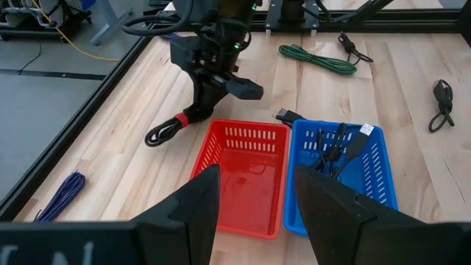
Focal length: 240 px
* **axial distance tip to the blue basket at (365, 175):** 19 centimeters.
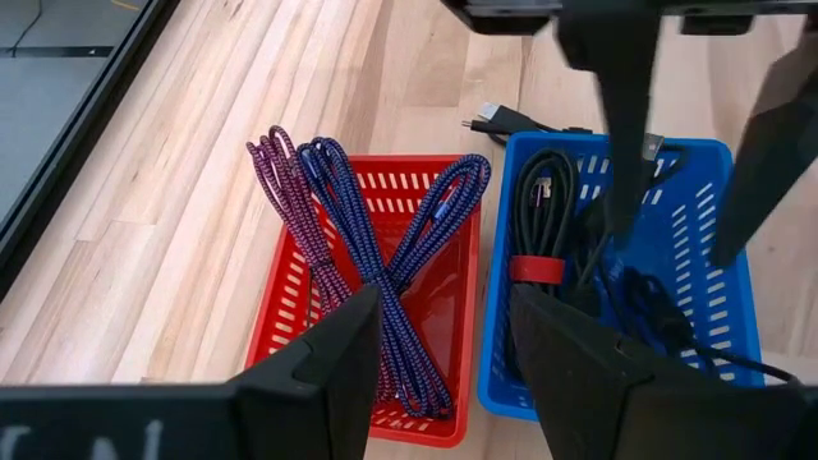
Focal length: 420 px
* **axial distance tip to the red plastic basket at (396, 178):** 16 centimeters.
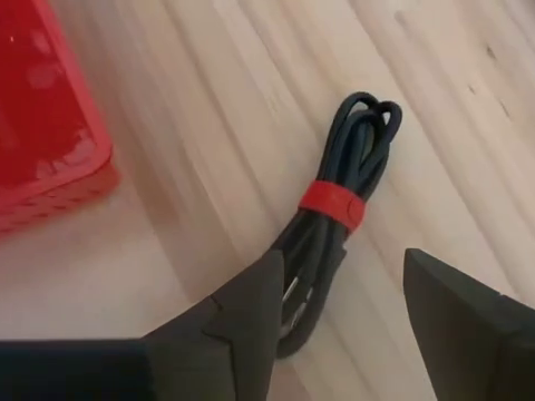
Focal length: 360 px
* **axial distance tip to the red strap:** 4 centimeters.
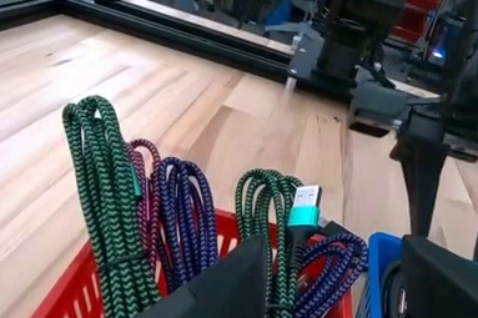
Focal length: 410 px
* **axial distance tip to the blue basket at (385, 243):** 10 centimeters.
